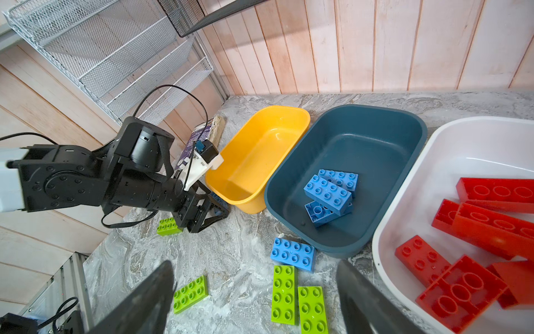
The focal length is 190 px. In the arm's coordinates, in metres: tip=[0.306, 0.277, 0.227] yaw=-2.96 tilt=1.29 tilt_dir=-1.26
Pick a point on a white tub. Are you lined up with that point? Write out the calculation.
White tub: at (462, 150)
Where the gripper would land, going straight down: (322, 323)
Error right in the image ≈ 0.240 m
Error up in the image ≈ 0.163 m
Image right, in the arm's axes = (cos(yaw), sin(yaw)) = (cos(-2.96), sin(-2.96)) = (-0.984, -0.181)
Image up, in the arm's axes = (-sin(yaw), cos(yaw)) = (0.181, -0.984)
Move = error right * image right + error up * image up = 0.240 * (-0.984, -0.181) + 0.163 * (0.181, -0.984) = (-0.207, -0.204) m
Goal = tip + move = (0.306, 0.277) + (-0.207, -0.204) = (0.099, 0.073) m
Length of the move = sqrt((-0.207)^2 + (-0.204)^2) = 0.291 m
Lined up (within 0.02 m)? 0.291 >= 0.02, so no
